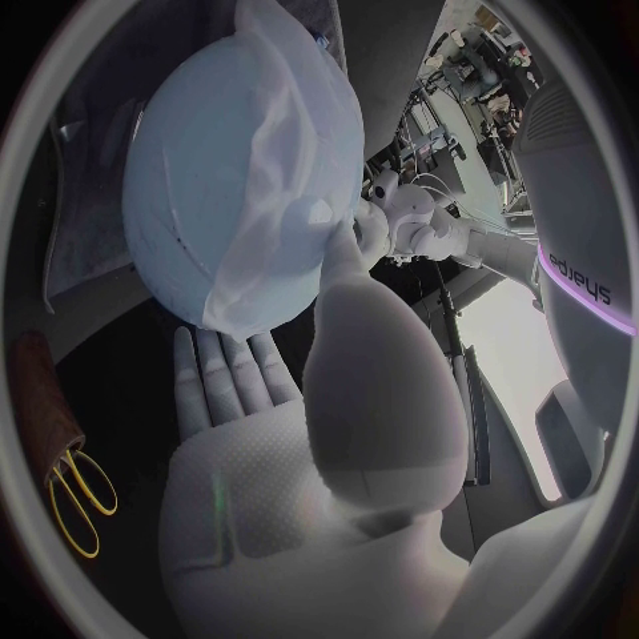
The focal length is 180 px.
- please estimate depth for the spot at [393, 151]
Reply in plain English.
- Depth: 564 mm.
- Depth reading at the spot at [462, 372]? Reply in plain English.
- 481 mm from the camera.
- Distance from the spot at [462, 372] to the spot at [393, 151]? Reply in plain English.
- Estimated: 721 mm.
